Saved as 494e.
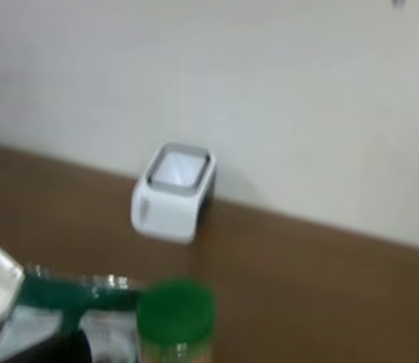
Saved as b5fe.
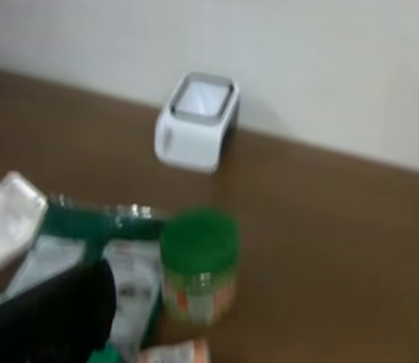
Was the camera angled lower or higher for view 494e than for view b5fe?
higher

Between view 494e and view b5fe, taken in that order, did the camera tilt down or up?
down

